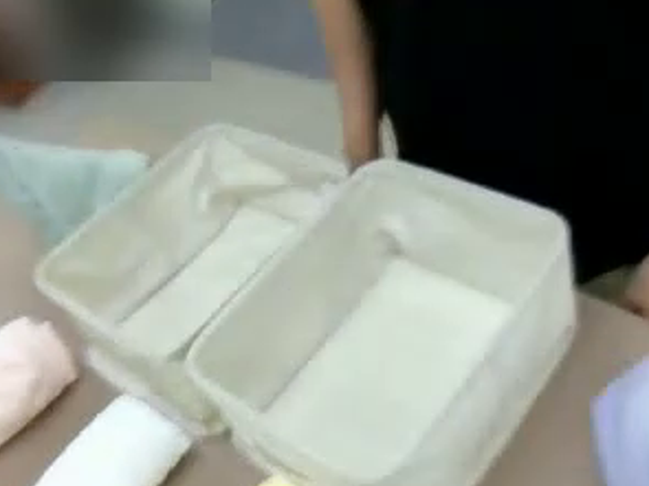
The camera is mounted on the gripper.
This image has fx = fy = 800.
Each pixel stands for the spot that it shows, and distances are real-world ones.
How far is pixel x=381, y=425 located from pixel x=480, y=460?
10.9cm
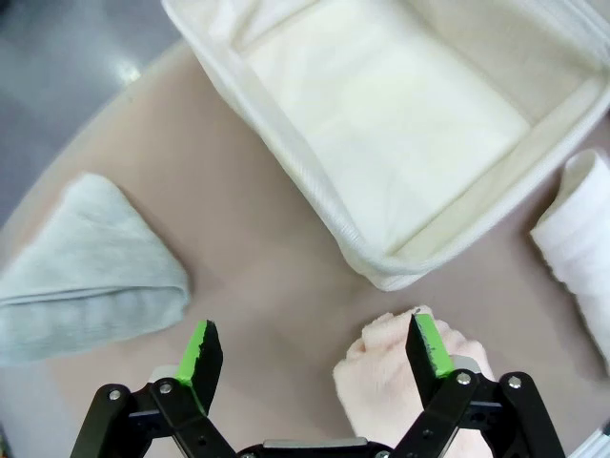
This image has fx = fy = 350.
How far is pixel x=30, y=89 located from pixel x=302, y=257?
252.9cm
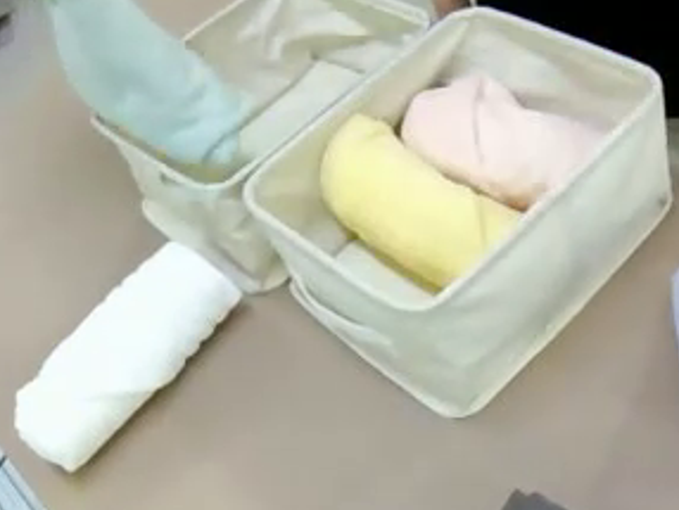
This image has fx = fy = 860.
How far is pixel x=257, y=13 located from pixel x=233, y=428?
44.4cm
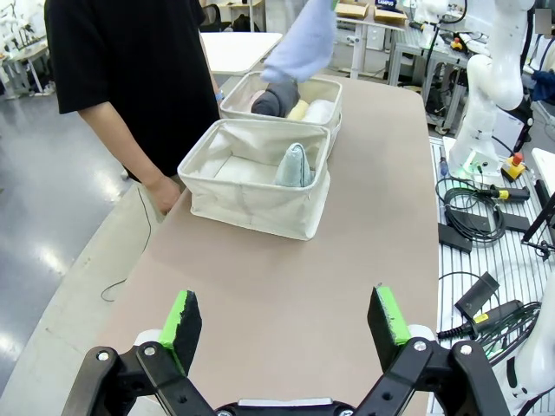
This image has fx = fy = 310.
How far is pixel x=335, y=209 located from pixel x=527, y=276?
62.8cm
